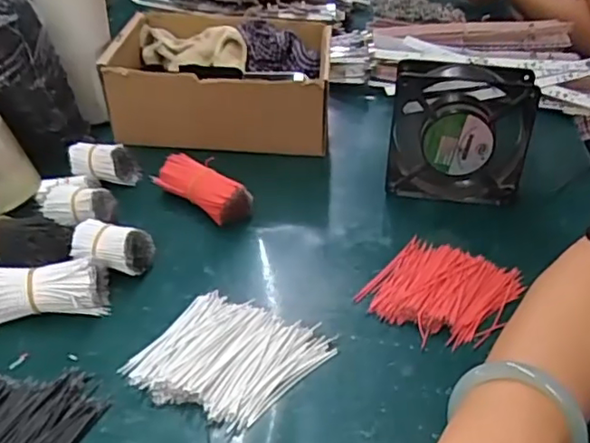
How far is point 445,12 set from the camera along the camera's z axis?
3.634 feet

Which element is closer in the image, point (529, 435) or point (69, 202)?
point (529, 435)

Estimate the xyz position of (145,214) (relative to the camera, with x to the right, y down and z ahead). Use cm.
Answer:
(-12.6, -0.6, 52.3)

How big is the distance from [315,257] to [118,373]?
174 mm

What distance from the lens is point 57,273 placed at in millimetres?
411

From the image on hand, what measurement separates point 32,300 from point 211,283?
0.12 meters

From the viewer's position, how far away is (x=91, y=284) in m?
0.41

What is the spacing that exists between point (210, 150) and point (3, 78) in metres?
0.19

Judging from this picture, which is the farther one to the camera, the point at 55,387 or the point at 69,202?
the point at 69,202

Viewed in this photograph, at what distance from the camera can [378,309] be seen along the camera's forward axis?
1.408ft

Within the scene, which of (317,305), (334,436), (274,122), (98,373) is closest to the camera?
(334,436)

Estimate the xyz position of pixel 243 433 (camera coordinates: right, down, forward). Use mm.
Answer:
(-29, 120, 344)

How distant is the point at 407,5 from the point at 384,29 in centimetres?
28.5

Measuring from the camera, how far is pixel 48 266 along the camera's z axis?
1.367 ft

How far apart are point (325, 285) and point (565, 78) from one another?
1.552 ft

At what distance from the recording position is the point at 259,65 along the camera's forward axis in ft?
2.18

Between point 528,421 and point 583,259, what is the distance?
14.2cm

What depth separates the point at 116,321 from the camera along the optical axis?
1.390 feet

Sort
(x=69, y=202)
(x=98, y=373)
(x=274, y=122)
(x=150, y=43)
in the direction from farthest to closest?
(x=150, y=43), (x=274, y=122), (x=69, y=202), (x=98, y=373)

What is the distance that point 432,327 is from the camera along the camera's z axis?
0.41 meters

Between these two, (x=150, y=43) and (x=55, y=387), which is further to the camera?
(x=150, y=43)

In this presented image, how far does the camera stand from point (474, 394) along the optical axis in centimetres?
29.6

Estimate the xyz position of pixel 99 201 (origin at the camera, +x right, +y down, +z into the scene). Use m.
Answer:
(-0.155, -0.016, 0.494)
